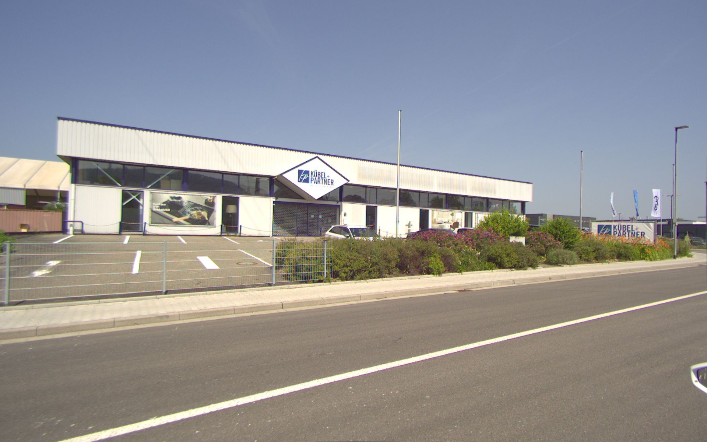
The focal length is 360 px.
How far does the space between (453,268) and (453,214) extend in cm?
2528

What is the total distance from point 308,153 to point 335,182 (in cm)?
304

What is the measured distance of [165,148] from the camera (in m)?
23.6

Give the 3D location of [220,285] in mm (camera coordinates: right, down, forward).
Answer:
(-3403, 1484, 9120)

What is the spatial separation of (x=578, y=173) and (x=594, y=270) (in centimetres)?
901

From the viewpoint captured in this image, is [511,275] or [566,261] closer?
[511,275]

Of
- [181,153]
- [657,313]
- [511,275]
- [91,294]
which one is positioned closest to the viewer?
[657,313]

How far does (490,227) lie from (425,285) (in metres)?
8.25

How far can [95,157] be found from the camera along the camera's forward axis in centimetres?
2225

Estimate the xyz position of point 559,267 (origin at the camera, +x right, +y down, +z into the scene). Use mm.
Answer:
(8296, 1704, 14783)

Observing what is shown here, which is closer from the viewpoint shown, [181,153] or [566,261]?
[566,261]

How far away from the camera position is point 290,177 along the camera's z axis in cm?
2682

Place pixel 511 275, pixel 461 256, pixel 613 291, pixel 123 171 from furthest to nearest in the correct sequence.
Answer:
1. pixel 123 171
2. pixel 461 256
3. pixel 511 275
4. pixel 613 291

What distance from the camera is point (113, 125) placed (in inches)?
874

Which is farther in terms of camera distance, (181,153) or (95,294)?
(181,153)

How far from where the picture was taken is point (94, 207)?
22.2 m

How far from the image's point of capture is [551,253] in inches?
651

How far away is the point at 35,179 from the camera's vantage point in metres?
45.0

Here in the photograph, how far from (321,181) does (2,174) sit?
43425 millimetres

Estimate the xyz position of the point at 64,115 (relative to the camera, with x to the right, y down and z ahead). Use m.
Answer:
(-16.93, -6.03, 21.03)

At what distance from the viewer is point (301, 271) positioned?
10.3m

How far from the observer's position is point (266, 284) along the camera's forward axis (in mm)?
9119

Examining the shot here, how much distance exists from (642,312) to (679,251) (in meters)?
23.4
